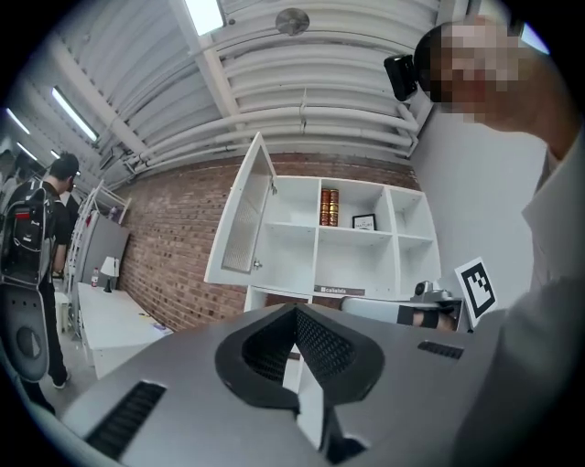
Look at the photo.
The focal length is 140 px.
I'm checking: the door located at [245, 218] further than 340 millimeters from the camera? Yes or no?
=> yes
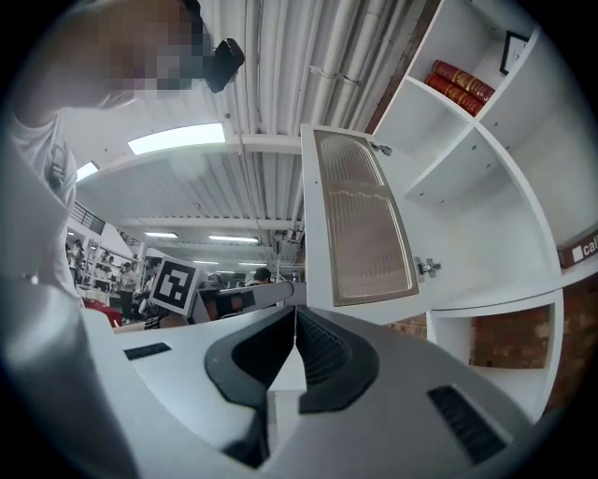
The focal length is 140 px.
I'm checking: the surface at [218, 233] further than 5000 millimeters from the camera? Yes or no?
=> no
